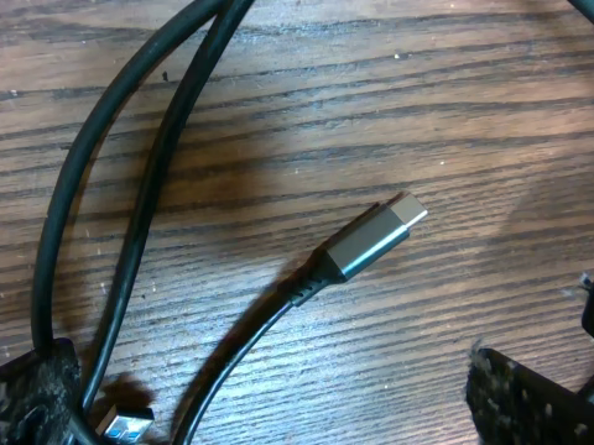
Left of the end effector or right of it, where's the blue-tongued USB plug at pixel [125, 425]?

left

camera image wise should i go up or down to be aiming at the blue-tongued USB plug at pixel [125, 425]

down

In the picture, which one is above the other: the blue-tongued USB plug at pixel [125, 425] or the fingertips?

the fingertips

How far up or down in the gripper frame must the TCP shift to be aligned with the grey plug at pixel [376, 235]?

2.3 centimetres up

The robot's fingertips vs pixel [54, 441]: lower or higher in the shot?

higher

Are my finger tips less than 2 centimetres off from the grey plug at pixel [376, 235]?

no

